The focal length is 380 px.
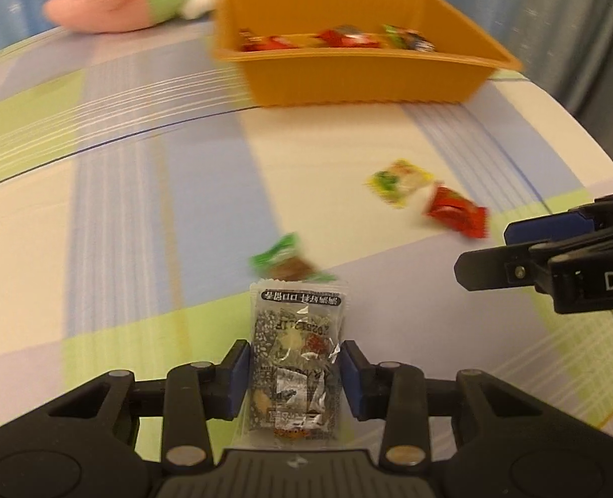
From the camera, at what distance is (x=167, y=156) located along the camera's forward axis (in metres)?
0.278

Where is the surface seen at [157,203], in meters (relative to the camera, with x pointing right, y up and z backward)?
(-0.105, 0.032, -0.250)

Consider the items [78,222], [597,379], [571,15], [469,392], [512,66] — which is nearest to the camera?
[469,392]

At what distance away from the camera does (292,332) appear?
15.3 centimetres

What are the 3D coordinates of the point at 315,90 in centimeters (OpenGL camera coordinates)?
(0.8, 13.4, -29.8)

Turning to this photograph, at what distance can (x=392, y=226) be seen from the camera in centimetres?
25.0

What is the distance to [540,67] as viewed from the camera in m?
0.989

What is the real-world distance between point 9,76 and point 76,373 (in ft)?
1.595

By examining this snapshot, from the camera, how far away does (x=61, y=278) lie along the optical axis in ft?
0.695

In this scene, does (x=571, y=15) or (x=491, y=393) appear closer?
(x=491, y=393)

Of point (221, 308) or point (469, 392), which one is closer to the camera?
point (469, 392)

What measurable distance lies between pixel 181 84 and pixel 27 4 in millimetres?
512

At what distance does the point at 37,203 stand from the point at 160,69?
20.3 cm

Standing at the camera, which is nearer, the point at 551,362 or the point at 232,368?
the point at 232,368

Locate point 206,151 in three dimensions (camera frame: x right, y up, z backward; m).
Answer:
(-0.078, 0.078, -0.283)

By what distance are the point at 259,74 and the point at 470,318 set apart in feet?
0.758

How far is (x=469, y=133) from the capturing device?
12.49 inches

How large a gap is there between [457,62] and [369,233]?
0.169 metres

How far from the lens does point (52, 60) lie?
39.0cm

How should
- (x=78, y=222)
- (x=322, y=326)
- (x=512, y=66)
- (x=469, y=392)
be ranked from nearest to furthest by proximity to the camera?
(x=469, y=392), (x=322, y=326), (x=78, y=222), (x=512, y=66)

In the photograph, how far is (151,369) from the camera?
18.5cm

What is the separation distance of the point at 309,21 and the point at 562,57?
1.061 m

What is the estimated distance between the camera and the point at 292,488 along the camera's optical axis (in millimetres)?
51
